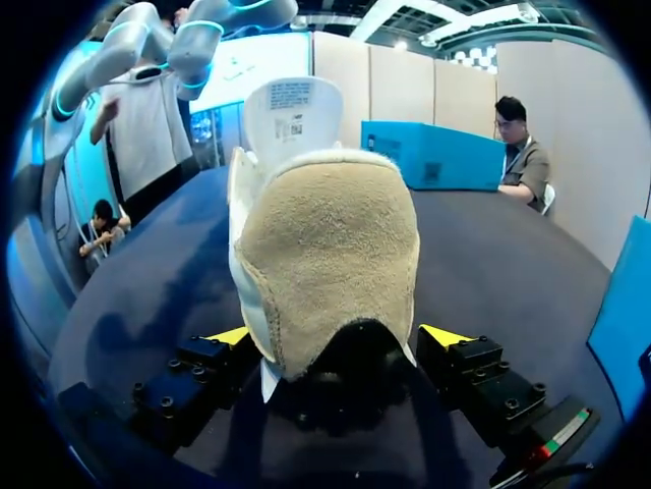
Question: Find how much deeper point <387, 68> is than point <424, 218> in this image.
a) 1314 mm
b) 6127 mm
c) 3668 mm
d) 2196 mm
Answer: a

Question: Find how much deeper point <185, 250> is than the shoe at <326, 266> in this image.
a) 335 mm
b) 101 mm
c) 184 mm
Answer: c

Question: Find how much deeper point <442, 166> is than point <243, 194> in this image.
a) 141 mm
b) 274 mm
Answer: b

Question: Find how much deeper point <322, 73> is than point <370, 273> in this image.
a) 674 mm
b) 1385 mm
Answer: b

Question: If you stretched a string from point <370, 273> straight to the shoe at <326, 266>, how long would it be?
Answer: 12 mm

